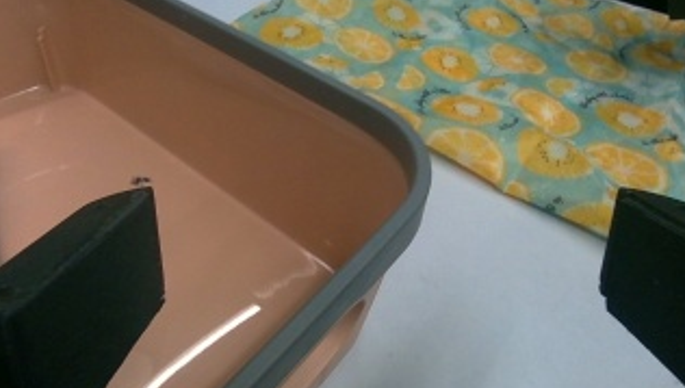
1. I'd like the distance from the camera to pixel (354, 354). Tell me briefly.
It's roughly 19.3 cm from the lens.
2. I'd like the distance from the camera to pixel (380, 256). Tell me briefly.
It's roughly 11.9 cm from the lens.
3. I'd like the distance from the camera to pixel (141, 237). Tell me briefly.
It's roughly 7.9 cm from the lens.
